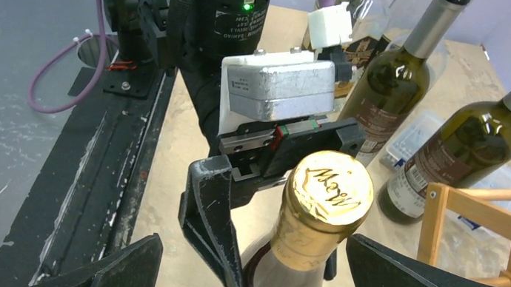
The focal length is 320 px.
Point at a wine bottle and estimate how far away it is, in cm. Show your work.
Pixel: (389, 91)
Endpoints: (387, 51), (428, 84)
Span in the image = √((428 − 387)² + (84 − 51)²) = 53 px
Real span ≈ 5.7 cm
Depth = focal length × real span / span in the image = 320 × 5.7 / 53 = 34.4 cm
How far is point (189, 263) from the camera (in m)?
0.40
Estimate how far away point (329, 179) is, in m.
0.10
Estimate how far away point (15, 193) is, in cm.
40.0
